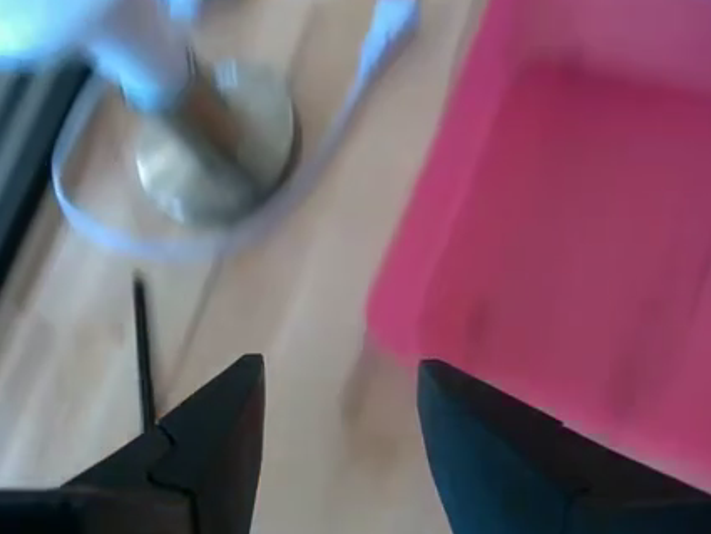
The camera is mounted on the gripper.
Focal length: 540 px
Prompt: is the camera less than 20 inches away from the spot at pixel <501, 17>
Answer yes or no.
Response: yes

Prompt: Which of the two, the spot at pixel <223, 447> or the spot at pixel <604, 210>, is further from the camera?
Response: spot at pixel <604, 210>

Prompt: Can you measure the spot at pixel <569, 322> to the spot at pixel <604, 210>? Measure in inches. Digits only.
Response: 2.2

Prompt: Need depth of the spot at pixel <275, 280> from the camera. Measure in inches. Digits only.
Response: 11.5

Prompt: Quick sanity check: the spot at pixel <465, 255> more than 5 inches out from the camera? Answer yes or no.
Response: yes

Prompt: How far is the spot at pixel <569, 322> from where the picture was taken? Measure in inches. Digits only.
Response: 10.2

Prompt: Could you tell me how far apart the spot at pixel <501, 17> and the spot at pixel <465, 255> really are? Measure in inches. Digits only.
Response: 4.2

